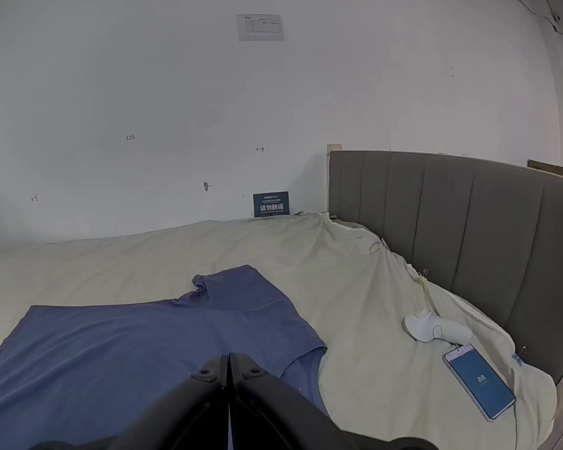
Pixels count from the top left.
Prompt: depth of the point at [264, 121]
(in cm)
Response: approx. 114.6 centimetres

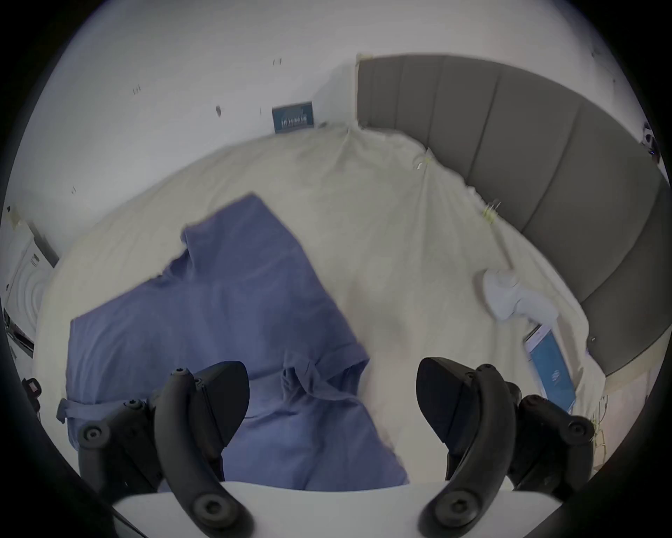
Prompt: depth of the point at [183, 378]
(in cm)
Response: approx. 5.5 centimetres

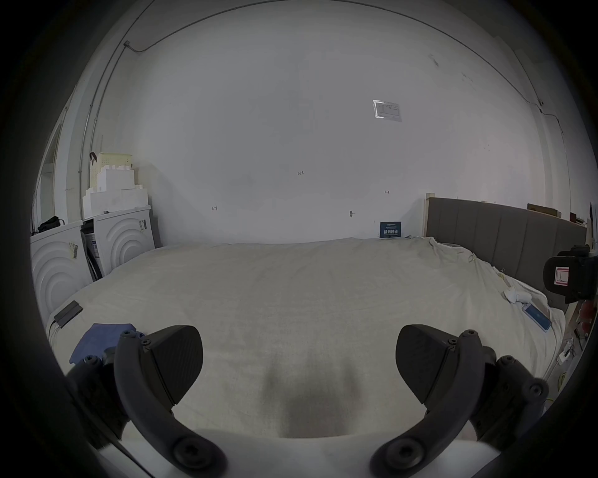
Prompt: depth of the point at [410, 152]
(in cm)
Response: approx. 104.0 centimetres

